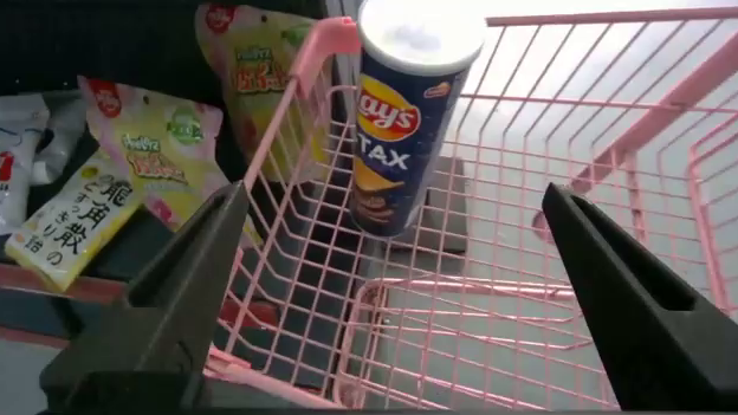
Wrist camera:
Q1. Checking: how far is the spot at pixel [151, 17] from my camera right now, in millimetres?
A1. 490 millimetres, roughly.

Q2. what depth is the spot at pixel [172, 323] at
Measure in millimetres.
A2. Roughly 73 millimetres from the viewpoint.

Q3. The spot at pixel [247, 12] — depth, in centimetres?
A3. Maybe 42.3 centimetres.

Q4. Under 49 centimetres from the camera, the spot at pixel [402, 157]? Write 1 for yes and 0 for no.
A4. 1

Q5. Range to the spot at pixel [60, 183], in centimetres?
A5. The camera is 55.4 centimetres from the spot at pixel [60, 183].

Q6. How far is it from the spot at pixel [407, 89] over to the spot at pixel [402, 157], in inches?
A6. The distance is about 2.4 inches.

